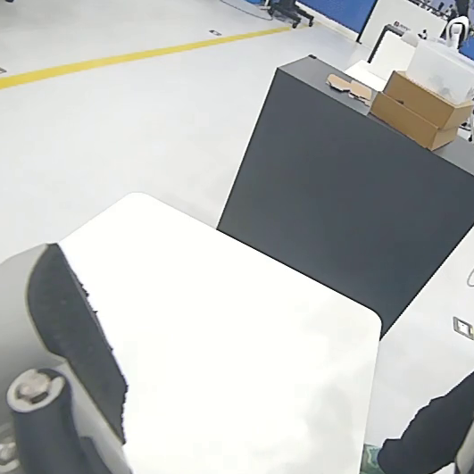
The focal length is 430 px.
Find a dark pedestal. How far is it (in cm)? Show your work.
Pixel: (334, 195)
Opposite edges: (254, 128), (449, 253)
Size in pixels = √((449 - 254)² + (253 - 128)²) = 232 px
Actual size ≈ 70.9 cm
Distance = focal length × actual size / size in pixels = 430 × 70.9 / 232 = 131.4 cm
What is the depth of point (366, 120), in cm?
119.3
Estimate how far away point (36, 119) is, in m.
2.072
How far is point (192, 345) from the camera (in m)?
0.670
